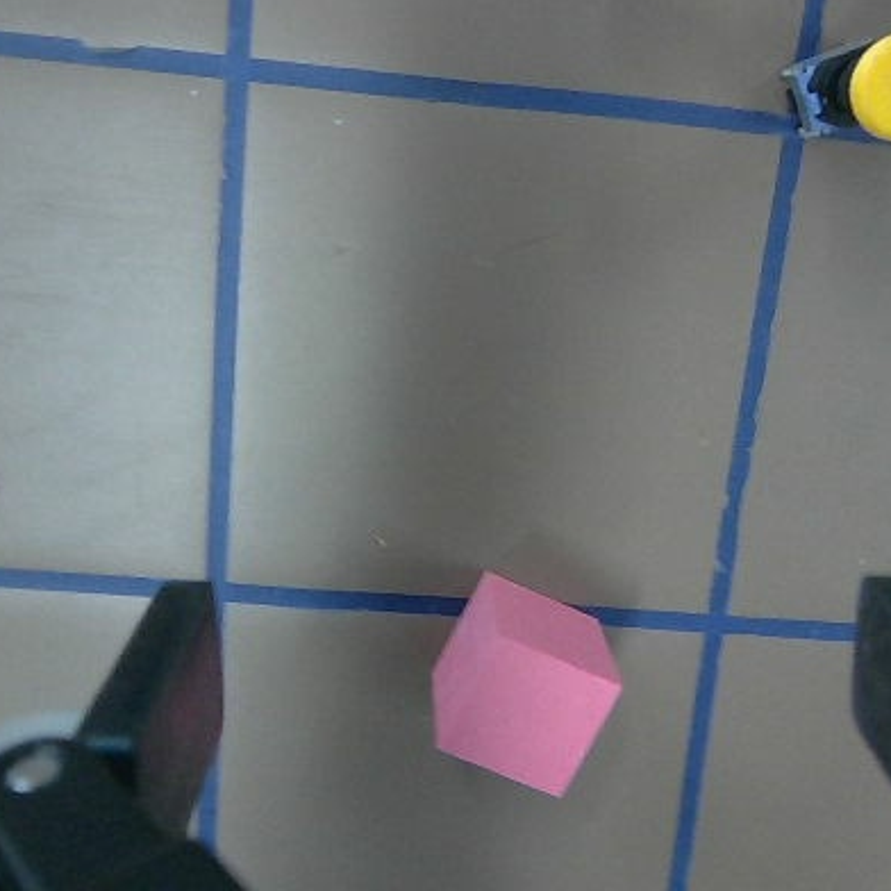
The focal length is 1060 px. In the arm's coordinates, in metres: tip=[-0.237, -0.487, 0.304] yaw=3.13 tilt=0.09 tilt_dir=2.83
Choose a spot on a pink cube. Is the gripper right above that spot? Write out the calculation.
Pink cube: at (523, 680)
Where the gripper would land: (439, 266)
Offset right in the picture ≈ 0.028 m
Offset up in the picture ≈ -0.163 m
Picture right, in the arm's axes = (cos(yaw), sin(yaw)) = (cos(3.13), sin(3.13)) = (-1.000, 0.012)
Picture up, in the arm's axes = (-sin(yaw), cos(yaw)) = (-0.012, -1.000)
Move = offset right · picture right + offset up · picture up = 0.028 · (-1.000, 0.012) + (-0.163) · (-0.012, -1.000) = (-0.026, 0.163) m
New position = tip + move = (-0.237, -0.487) + (-0.026, 0.163) = (-0.263, -0.324) m
Length of the move = √((-0.026)² + 0.163²) = 0.165 m
Lined up (within 0.02 m)? 0.165 ≥ 0.02, so no
